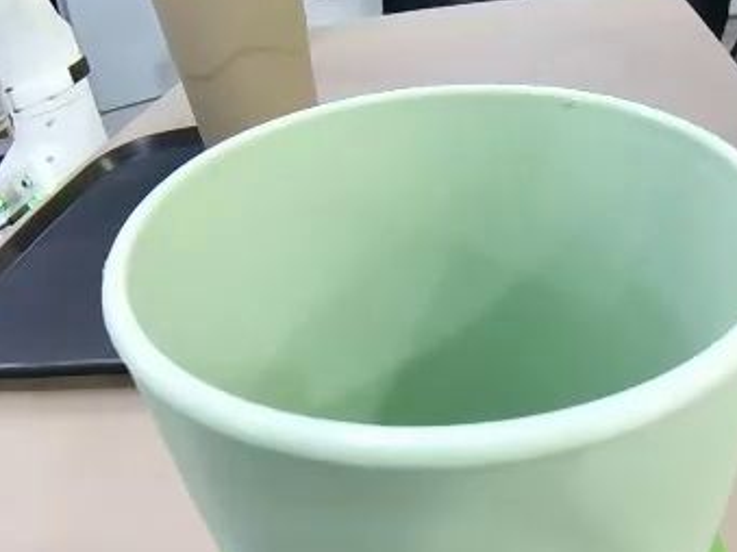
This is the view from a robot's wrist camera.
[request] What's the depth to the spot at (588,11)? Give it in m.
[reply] approx. 0.831 meters
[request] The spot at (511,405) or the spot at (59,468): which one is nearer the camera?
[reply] the spot at (511,405)
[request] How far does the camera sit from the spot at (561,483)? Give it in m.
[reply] approx. 0.065 meters
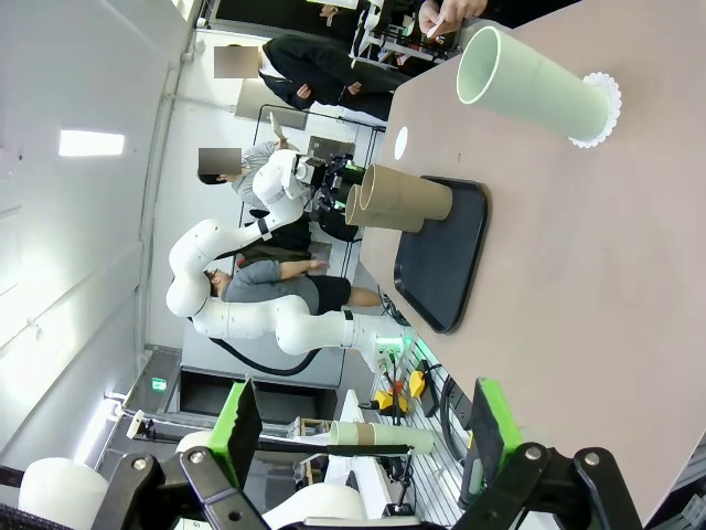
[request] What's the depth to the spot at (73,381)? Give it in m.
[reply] approx. 2.695 meters
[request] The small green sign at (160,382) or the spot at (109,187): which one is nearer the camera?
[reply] the spot at (109,187)
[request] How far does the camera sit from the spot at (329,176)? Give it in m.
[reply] approx. 0.968 meters
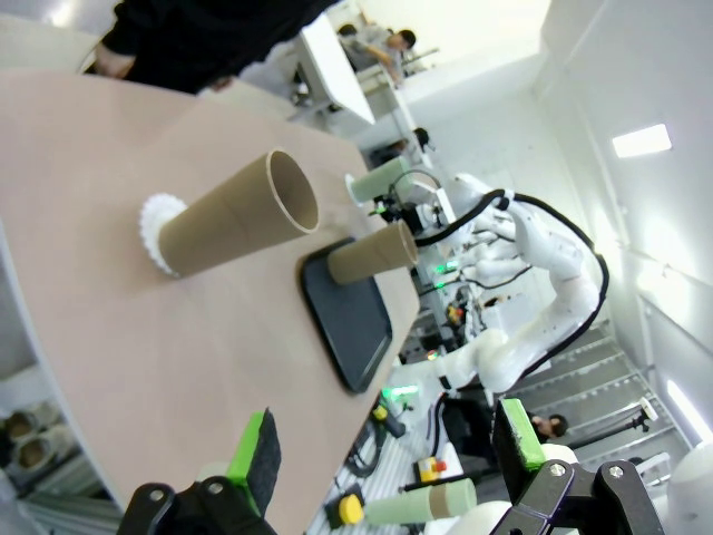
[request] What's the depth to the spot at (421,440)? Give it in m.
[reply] approx. 1.356 meters
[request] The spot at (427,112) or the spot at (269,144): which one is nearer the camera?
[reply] the spot at (269,144)
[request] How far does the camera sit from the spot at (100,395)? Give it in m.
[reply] approx. 0.277 meters
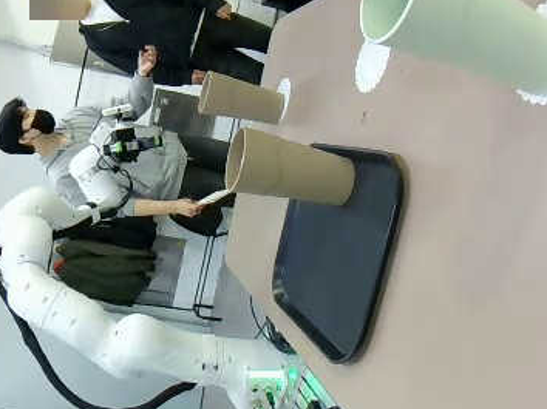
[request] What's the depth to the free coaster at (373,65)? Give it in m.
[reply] approx. 0.753 meters
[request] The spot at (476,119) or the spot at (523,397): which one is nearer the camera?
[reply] the spot at (523,397)
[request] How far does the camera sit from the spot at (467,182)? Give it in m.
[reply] approx. 0.518 meters
